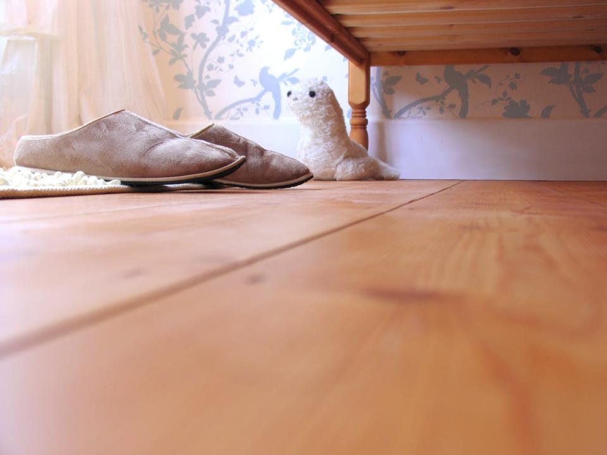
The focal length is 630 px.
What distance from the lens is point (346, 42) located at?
5.16ft

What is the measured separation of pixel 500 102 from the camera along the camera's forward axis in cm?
188

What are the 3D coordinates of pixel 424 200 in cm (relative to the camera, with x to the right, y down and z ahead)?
(15, -3, 76)

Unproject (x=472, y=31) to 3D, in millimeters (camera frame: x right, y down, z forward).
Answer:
(411, -477, 1528)

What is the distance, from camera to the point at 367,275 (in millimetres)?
242

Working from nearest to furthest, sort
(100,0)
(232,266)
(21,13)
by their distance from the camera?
(232,266)
(21,13)
(100,0)

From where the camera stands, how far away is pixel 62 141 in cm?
85

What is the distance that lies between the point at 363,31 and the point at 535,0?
1.45 feet

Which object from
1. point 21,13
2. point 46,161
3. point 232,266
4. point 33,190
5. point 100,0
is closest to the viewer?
point 232,266

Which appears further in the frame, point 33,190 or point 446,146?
point 446,146

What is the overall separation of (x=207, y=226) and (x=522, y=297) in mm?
247

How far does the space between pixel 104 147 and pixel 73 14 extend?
98 cm

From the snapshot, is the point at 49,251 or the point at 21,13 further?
the point at 21,13

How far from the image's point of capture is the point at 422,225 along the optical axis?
0.44 metres

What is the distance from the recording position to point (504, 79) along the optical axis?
1869 millimetres

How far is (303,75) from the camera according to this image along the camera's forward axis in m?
2.02

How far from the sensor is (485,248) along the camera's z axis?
0.33m

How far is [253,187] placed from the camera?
94 centimetres

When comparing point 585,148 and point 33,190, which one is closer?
point 33,190

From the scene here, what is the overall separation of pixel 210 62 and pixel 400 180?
838 millimetres

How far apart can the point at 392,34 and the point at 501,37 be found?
280mm

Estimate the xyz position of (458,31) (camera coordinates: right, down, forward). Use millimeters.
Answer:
(380, -481, 1539)

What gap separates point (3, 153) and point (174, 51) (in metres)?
0.85
